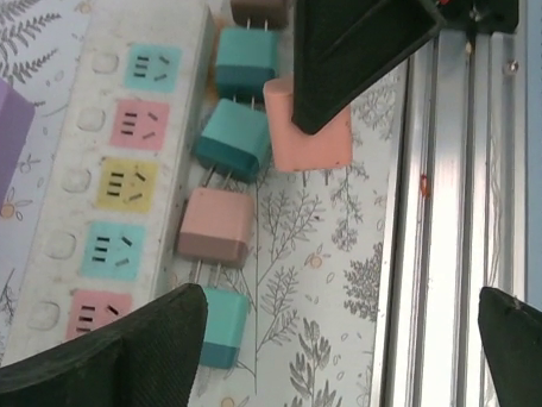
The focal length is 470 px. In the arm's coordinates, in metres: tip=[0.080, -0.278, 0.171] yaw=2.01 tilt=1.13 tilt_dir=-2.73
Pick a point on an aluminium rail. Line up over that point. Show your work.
Aluminium rail: pixel (436, 248)
Going straight down, the gripper lands at: (326, 329)
Error right in the picture ≈ 0.076 m
Error up in the picture ≈ 0.057 m
Picture right, in the arm's axes = (cos(yaw), sin(yaw)) = (cos(2.01), sin(2.01)) = (-0.425, 0.905)
Picture up, in the arm's axes = (-sin(yaw), cos(yaw)) = (-0.905, -0.425)
Move = error right × picture right + error up × picture up = 0.076 × (-0.425, 0.905) + 0.057 × (-0.905, -0.425) = (-0.084, 0.045) m
Target = tip + move = (0.080, -0.278) + (-0.084, 0.045) = (-0.004, -0.233) m
Distance to move = √((-0.084)² + 0.045²) = 0.095 m
Lined up to begin with (within 0.02 m)? 0.095 ≥ 0.02, so no
